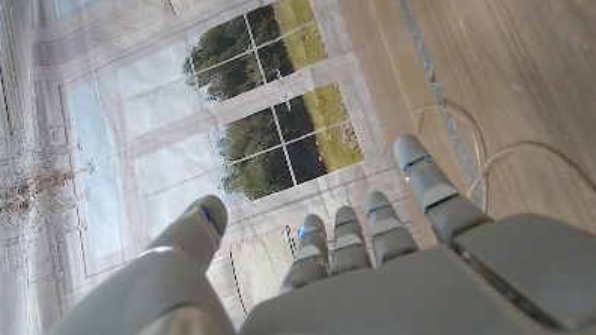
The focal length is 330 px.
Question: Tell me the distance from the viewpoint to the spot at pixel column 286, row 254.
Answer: ~56.2 cm

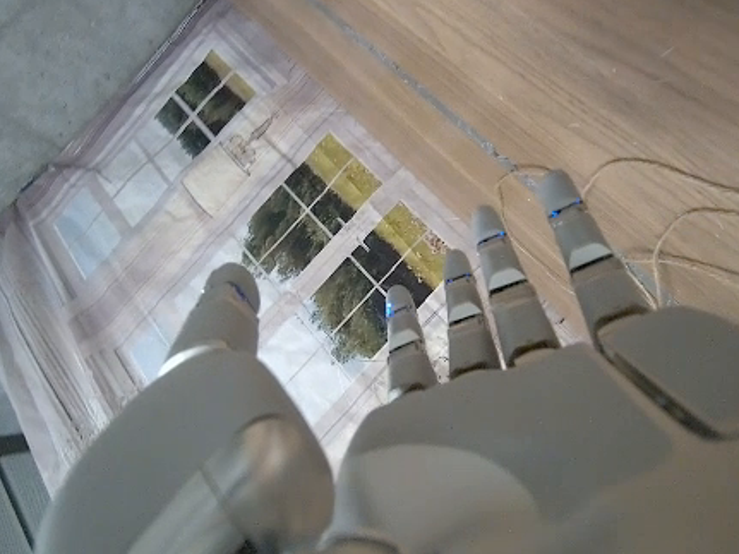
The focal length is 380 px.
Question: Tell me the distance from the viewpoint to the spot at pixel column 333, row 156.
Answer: ~72.0 cm

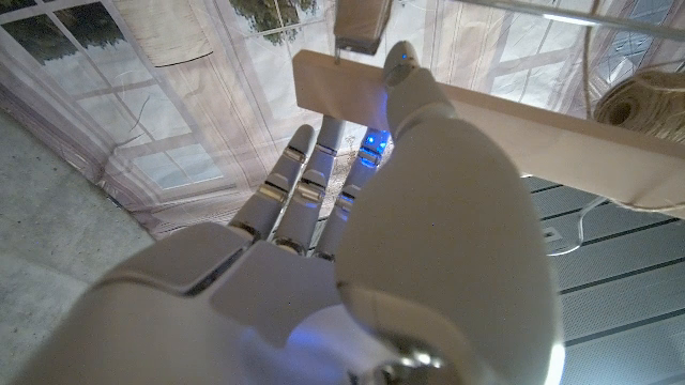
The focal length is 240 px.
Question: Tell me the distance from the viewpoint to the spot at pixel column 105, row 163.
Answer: ~57.6 cm

